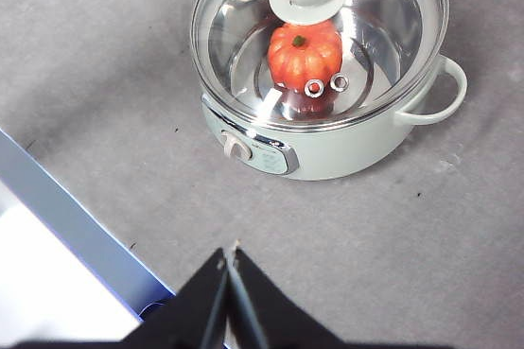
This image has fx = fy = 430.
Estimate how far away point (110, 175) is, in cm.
55.2
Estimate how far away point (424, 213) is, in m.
0.457
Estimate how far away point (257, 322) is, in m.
0.086
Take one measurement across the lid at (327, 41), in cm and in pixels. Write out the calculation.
Physical size ≈ 23.3 cm
Edges: (191, 41), (442, 41)
Size in the image = 442 - 191 = 251 px
